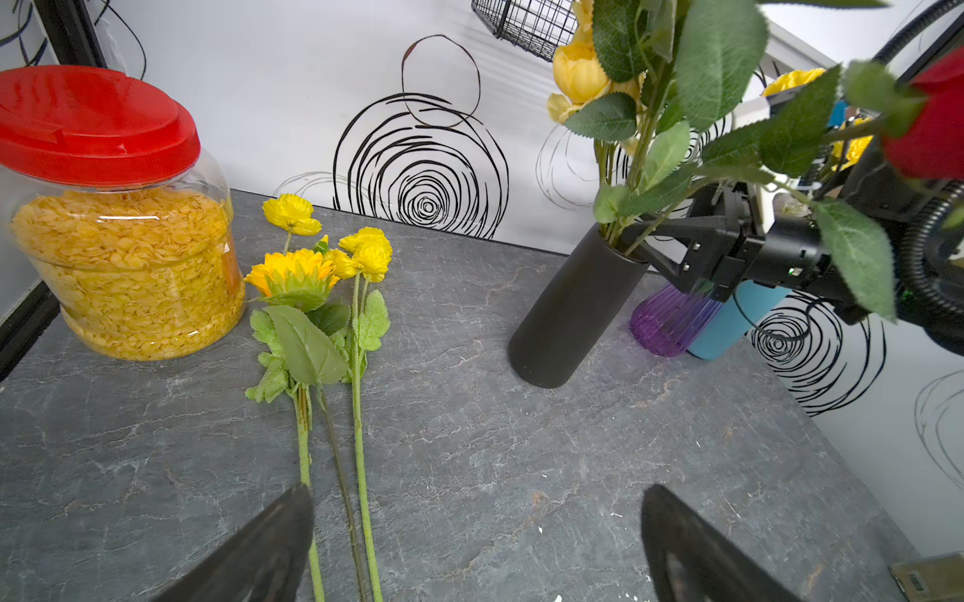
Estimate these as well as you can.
[request] Which direction should the fuzzy stem at (356, 343) be nudged, right or left, to bring it sideways toward the black vase at (580, 302) in the picture?
[reply] Right.
[request] Which of the fuzzy stem at (356, 343) or the black vase at (580, 302) would a right-to-left scan of the image pass over second?
[reply] The fuzzy stem.
